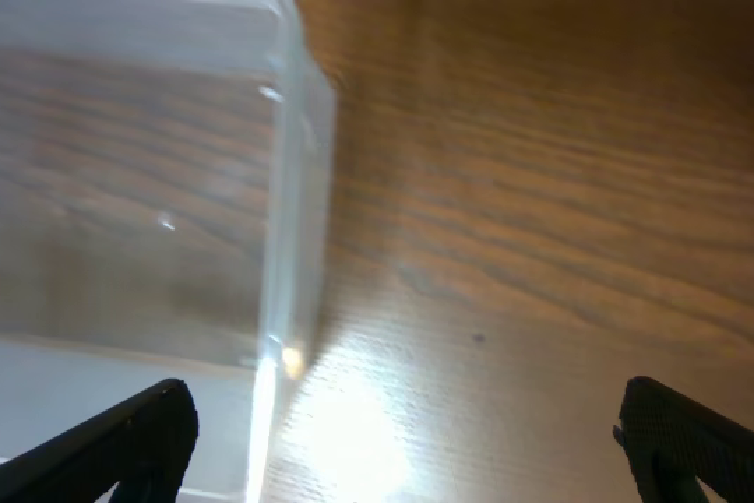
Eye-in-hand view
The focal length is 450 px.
What is the forward (approach-axis) distance from the jaw tips to the container at [147, 105] in m? approximately 0.177 metres
Tell me whether the container at [147, 105] sits left of the fingers. yes
How far should the fingers shift up or down, in the wrist frame, to be in line with the container at [147, 105] in m? up: 0.041 metres
